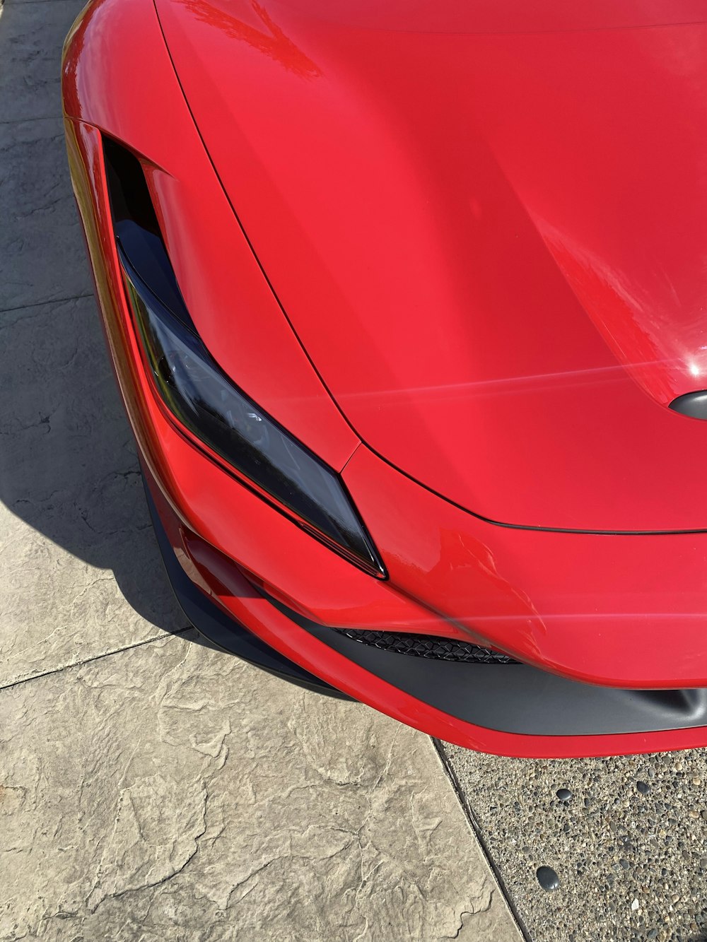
measured depth of the headlight housing at pixel [213, 387]: 4.7 ft
depth at the mesh grille insert at pixel [428, 647]: 4.9 ft
measured distance the mesh grille insert at pixel [428, 647] to the black plastic trim at pixel [228, 625]: 1.0 ft
the black plastic trim at pixel [228, 625] width, estimated: 0.3 ft
the black plastic trim at pixel [228, 625] depth value: 5.3 ft
